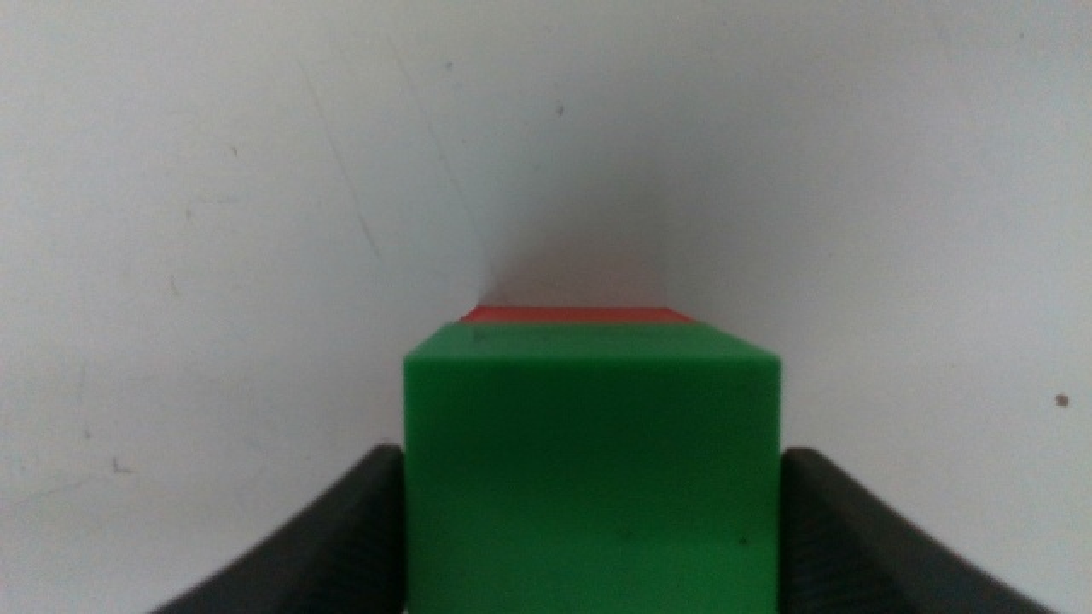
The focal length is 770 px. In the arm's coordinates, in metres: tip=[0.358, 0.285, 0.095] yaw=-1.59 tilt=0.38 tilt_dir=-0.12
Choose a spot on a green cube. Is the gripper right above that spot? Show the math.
Green cube: pixel (594, 461)
Going straight down, the gripper lands at: (582, 518)
Error right in the picture ≈ 0.001 m
Error up in the picture ≈ 0.011 m
Picture right, in the arm's axes = (cos(yaw), sin(yaw)) = (cos(-1.59), sin(-1.59)) = (-0.019, -1.000)
Picture up, in the arm's axes = (-sin(yaw), cos(yaw)) = (1.000, -0.019)
Move = error right · picture right + error up · picture up = 0.001 · (-0.019, -1.000) + 0.011 · (1.000, -0.019) = (0.011, -0.001) m
Goal = tip + move = (0.358, 0.285) + (0.011, -0.001) = (0.369, 0.284) m
Distance to move = √(0.011² + (-0.001)²) = 0.011 m
Lined up (within 0.02 m)? 0.011 < 0.02, so yes
